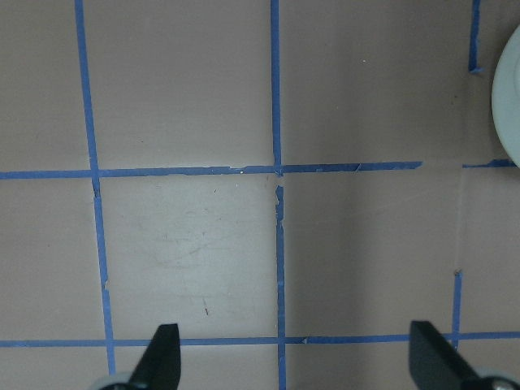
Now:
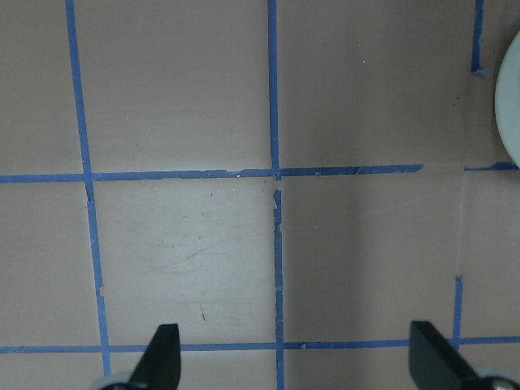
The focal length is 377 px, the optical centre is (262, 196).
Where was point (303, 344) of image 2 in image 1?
[304, 339]
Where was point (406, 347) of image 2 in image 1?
[406, 342]
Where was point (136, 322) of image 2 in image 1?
[141, 316]
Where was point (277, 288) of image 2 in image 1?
[279, 283]
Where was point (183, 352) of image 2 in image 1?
[185, 347]
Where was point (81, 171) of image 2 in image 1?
[88, 168]
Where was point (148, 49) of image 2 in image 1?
[154, 49]
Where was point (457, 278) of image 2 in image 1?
[456, 273]
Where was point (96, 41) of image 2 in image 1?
[104, 40]
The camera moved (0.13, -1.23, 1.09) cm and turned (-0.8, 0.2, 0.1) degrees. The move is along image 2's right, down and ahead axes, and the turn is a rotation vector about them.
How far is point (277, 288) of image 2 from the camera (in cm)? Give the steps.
In image 1: (279, 283)
Lens distortion: small
Without the rotation = (279, 283) rotated by (0.8, -0.2, -0.1) degrees = (278, 277)
Disparity in y = 277 - 288 = -11 px
Pixels from centre = 277 - 196 = 81 px
Depth = (focal length · move down - pixels from centre · move ahead) / disparity = (377 · (-1.23) - 81 · 1.09) / (-11) = (-463.71 - 88.29) / (-11) = -552 / (-11) = 50.2 cm
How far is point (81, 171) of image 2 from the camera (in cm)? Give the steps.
In image 1: (88, 168)
Lens distortion: small
Without the rotation = (88, 168) rotated by (0.8, -0.2, -0.1) degrees = (86, 163)
Disparity in y = 163 - 171 = -8 px, too small to triangulate
Depth ≈ 48.5 cm
